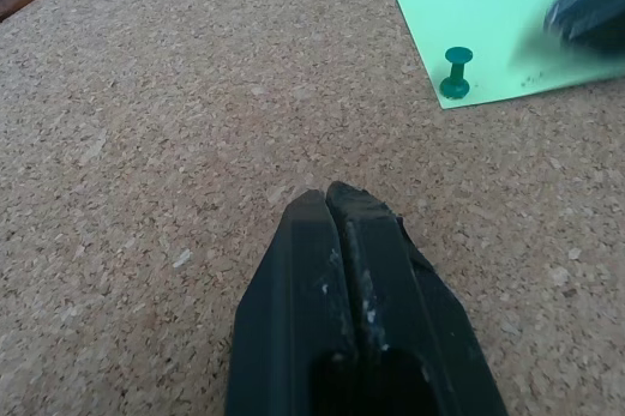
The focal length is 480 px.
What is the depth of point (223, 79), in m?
0.14
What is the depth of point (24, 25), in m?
0.16
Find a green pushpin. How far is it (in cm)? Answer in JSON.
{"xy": [454, 86], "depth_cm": 12.7}
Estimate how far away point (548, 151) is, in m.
0.12
